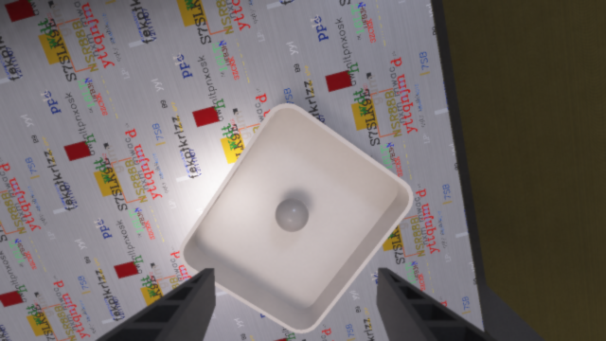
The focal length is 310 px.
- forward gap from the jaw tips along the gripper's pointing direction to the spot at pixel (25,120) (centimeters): 24.8
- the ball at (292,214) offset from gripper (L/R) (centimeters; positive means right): -0.5
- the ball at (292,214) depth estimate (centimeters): 34.4
